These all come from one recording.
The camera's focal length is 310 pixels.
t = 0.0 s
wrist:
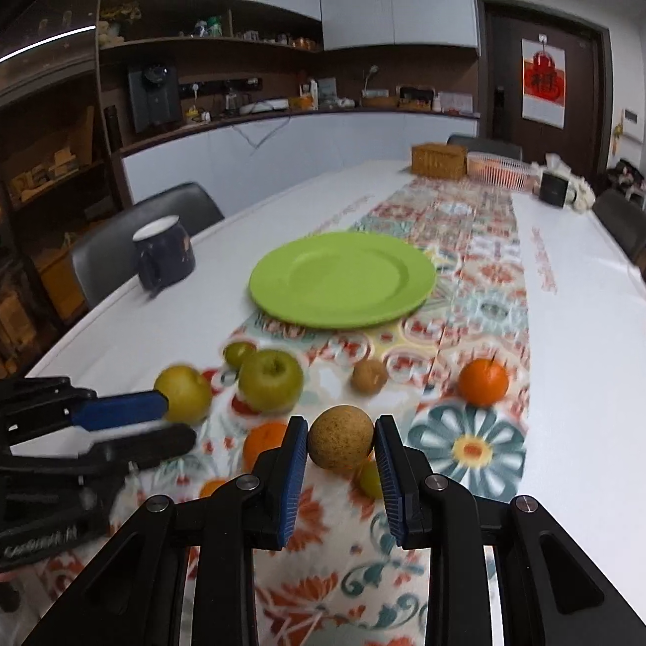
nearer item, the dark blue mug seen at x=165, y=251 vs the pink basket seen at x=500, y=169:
The dark blue mug.
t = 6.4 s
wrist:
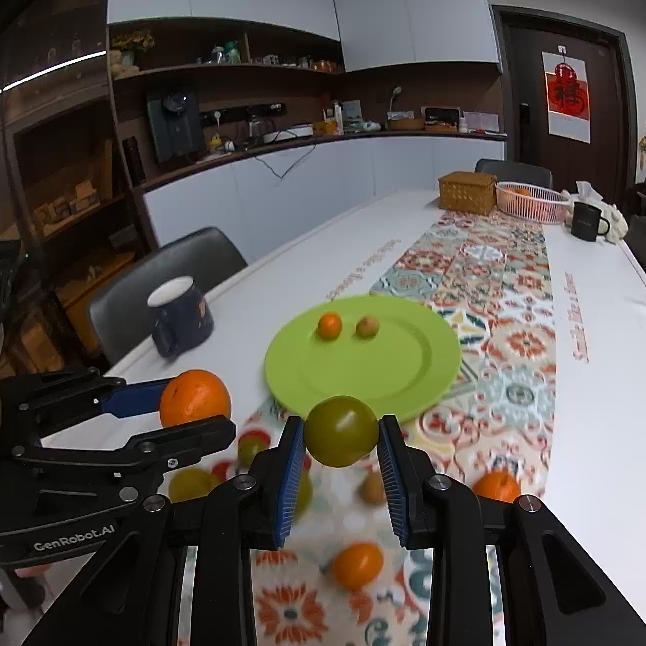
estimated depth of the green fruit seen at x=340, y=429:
10.7cm.
